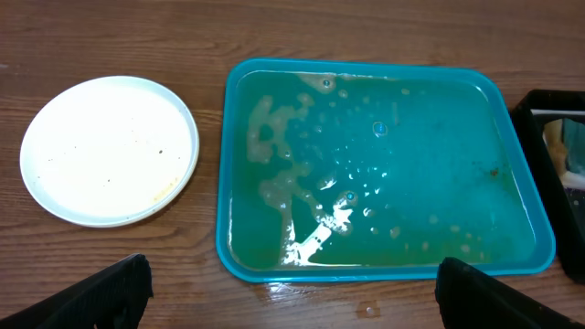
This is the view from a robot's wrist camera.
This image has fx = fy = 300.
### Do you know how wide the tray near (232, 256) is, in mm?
about 413 mm

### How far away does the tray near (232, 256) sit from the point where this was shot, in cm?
about 32.7 cm

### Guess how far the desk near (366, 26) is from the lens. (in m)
about 0.502 m

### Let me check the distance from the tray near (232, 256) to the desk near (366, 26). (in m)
about 0.424 m

